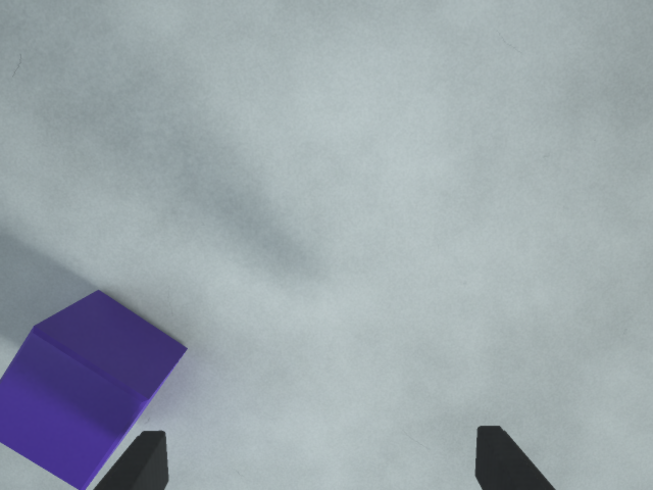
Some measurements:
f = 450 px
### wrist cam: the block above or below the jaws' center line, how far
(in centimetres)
1.5 cm up

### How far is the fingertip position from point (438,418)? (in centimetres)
approx. 5.6 cm

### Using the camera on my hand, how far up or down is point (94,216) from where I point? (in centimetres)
5.5 cm up

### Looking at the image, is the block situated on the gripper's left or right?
left

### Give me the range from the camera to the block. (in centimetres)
approx. 11.6 cm

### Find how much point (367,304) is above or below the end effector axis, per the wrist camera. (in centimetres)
2.7 cm up

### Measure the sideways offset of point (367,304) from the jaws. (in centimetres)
1.5 cm to the right

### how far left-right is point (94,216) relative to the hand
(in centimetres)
7.1 cm to the left

